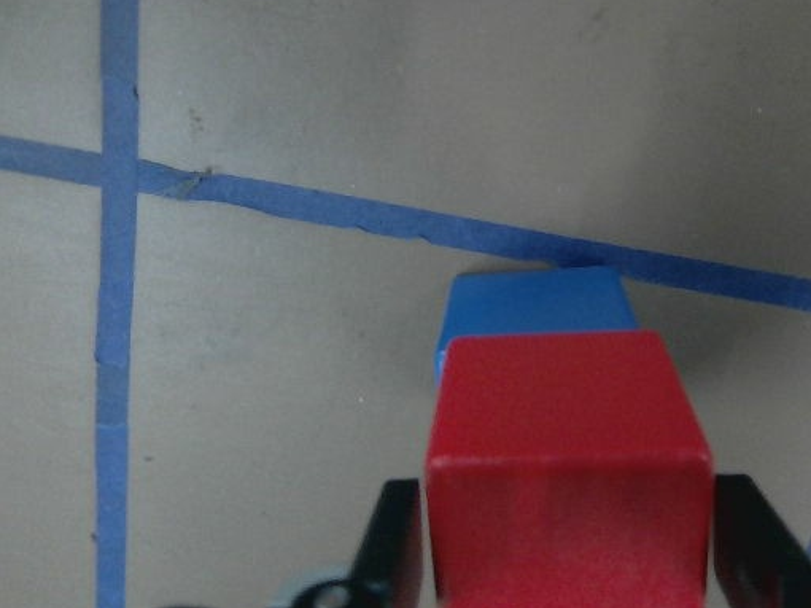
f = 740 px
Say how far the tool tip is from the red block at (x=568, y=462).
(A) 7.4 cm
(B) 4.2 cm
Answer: (B)
